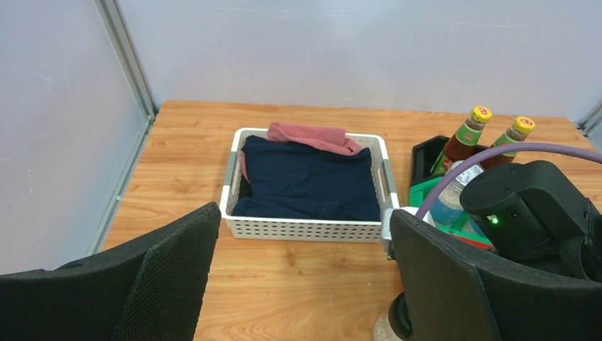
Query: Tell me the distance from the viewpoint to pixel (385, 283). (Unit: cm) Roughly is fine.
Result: Close to 52 cm.
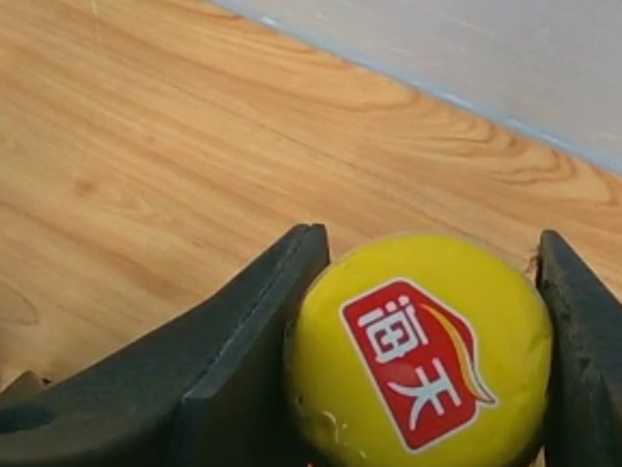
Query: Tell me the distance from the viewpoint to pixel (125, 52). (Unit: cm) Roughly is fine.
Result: Close to 40 cm.
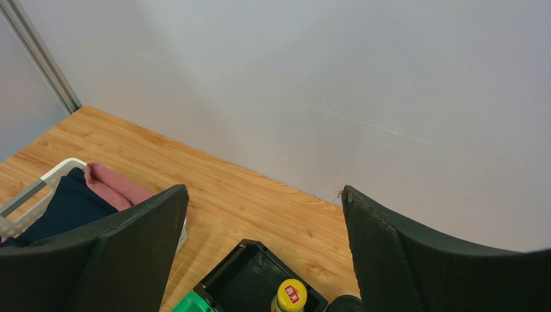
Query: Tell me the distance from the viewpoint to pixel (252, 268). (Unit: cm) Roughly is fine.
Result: Close to 51 cm.
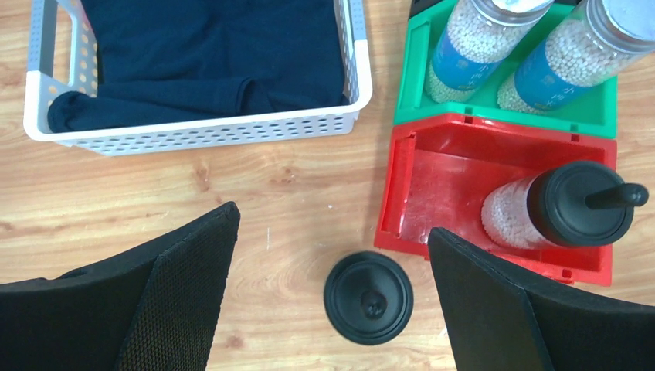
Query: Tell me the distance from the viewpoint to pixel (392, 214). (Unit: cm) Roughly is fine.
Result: Close to 31 cm.
